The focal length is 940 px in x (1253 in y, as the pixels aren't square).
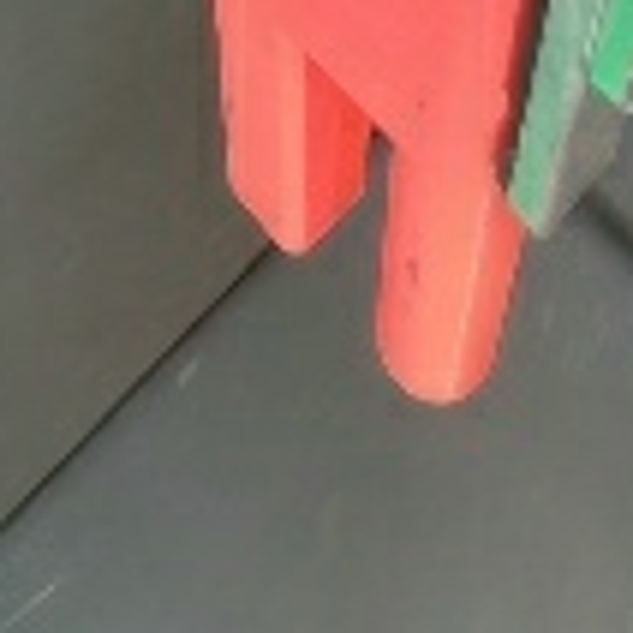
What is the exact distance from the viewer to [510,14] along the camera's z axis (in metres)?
0.117

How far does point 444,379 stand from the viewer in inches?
7.06

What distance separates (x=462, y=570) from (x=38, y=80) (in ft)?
0.747

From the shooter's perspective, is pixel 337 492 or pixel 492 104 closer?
pixel 492 104

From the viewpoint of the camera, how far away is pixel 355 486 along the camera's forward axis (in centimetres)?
40.4

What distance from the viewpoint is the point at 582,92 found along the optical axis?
0.114 m

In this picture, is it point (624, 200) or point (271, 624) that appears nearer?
point (271, 624)

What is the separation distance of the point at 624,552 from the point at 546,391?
60 millimetres

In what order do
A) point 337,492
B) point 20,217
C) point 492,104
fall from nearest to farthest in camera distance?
point 492,104 < point 20,217 < point 337,492

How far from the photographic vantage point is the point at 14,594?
38.8 cm

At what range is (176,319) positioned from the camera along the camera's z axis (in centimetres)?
41.8

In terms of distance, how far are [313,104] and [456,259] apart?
37 mm

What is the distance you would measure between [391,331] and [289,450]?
23.6cm

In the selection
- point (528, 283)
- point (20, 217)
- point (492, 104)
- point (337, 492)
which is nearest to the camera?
point (492, 104)

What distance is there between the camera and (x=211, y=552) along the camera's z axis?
0.394 m

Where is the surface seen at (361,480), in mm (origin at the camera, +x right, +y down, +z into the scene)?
(19, 51, 405)

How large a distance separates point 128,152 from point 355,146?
225mm

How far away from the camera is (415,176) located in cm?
14.7

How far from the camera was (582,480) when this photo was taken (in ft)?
1.326

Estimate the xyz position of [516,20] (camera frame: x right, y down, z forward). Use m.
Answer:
(0.026, -0.029, 0.118)

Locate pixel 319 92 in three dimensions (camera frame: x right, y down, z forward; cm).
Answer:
(0.1, -3.1, 17.0)

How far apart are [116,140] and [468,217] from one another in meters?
0.273
